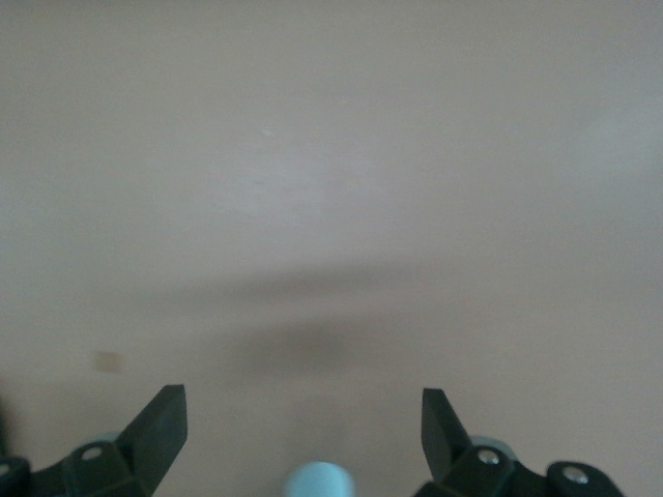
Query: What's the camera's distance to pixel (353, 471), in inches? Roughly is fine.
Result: 20 in
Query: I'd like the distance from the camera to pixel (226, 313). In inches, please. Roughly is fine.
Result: 19 in
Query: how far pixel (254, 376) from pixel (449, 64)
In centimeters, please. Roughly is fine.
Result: 45 cm
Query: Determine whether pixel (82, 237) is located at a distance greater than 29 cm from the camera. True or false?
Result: True
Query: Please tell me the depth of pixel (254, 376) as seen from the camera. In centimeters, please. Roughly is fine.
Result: 48 cm
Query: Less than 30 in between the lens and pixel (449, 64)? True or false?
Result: True
